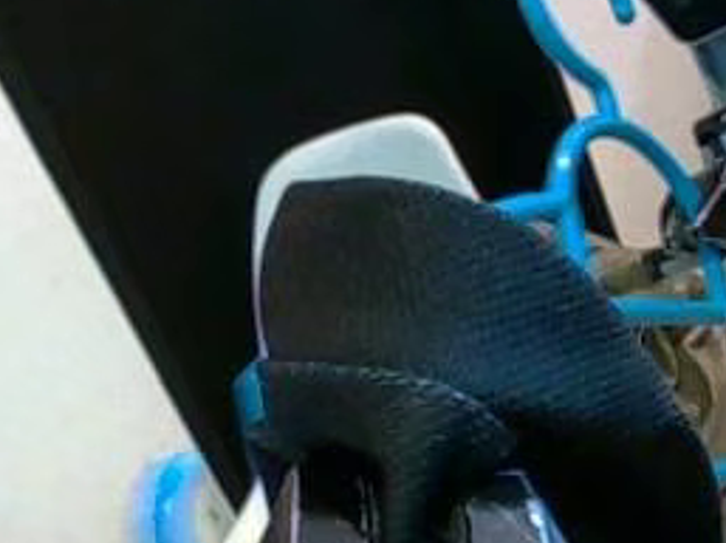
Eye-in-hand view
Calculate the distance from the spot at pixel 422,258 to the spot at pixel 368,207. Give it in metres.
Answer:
0.007 metres
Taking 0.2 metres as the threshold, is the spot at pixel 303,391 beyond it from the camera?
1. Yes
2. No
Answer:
2
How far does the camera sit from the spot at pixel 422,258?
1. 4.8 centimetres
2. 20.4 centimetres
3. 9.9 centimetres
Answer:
3
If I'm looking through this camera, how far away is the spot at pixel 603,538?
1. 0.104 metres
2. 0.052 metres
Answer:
1
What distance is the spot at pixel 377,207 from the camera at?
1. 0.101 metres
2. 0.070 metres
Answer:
1
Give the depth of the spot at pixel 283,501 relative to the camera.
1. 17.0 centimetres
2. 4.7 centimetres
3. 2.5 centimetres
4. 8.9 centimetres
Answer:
4
